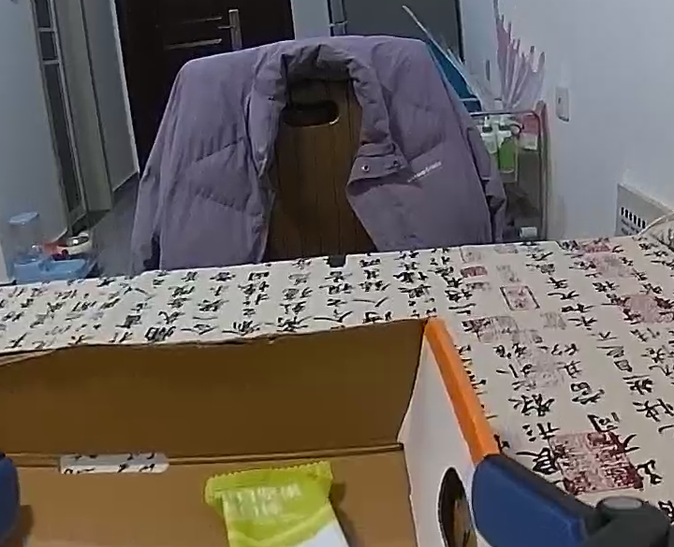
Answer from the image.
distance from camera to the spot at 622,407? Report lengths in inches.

13.9 in

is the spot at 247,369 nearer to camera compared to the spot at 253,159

yes

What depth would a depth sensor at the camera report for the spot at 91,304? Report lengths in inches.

21.8 in

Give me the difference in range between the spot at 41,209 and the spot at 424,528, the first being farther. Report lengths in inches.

111.1 in

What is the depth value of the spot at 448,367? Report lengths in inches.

10.6 in

